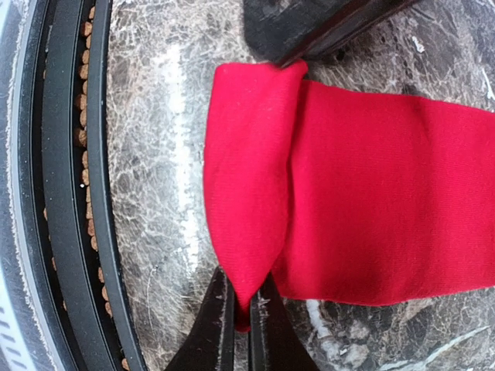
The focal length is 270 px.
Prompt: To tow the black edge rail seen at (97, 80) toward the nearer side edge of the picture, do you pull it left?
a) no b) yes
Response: b)

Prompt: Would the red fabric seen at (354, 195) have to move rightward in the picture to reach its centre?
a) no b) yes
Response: a)

